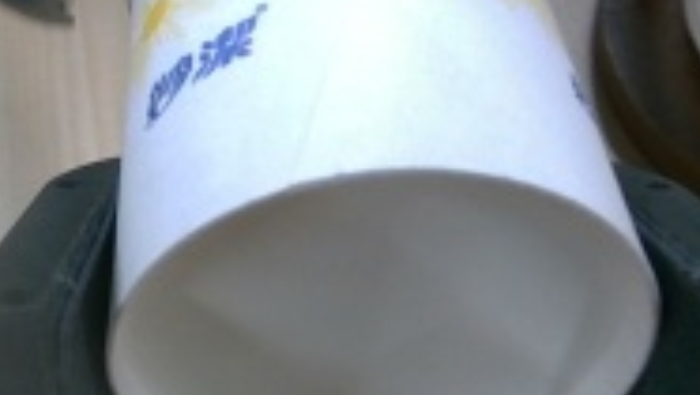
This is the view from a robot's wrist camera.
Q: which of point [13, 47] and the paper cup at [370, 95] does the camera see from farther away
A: It would be point [13, 47].
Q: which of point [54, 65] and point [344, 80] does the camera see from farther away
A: It would be point [54, 65].
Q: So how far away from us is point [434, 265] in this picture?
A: Close to 6.5 cm.
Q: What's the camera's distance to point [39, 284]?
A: It's roughly 6.1 cm from the lens.
